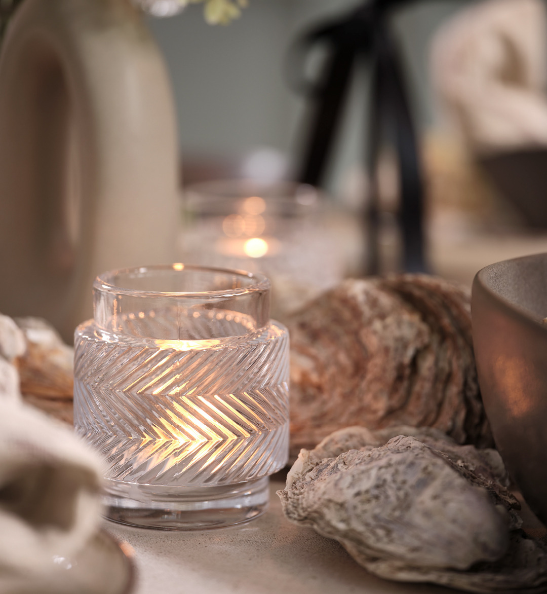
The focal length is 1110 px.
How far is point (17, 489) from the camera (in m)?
0.310
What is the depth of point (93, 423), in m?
0.383
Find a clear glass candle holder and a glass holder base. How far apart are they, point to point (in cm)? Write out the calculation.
Clear glass candle holder: at (183, 394), depth ~ 37.4 cm
Glass holder base: at (184, 504), depth ~ 38.1 cm
Offset in the image plane ~ 3.8 cm
Depth offset = 38.1 - 37.4 = 0.7 cm
Total distance = sqrt(offset in the image plane**2 + depth offset**2) = sqrt(3.8**2 + 0.7**2) = 3.9 cm
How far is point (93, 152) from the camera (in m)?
0.484
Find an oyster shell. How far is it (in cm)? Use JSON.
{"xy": [385, 360], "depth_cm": 44.2}
